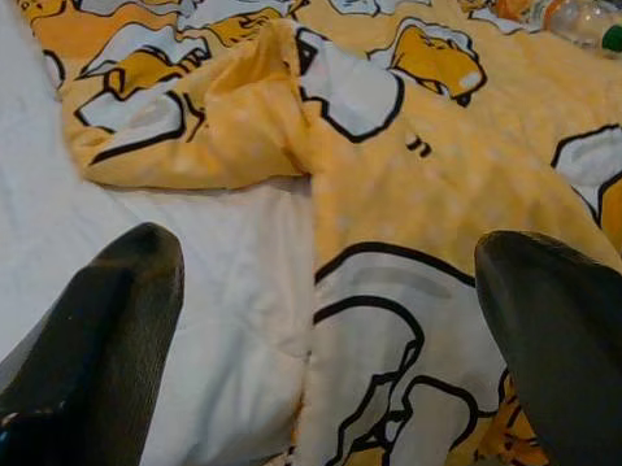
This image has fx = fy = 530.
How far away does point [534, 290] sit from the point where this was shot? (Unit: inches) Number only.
3.3
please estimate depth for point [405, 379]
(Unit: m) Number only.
0.342
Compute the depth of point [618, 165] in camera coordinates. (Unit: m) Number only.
0.484
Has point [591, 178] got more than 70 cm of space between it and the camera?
no
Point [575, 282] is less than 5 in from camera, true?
yes
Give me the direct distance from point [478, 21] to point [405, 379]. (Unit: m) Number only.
0.523
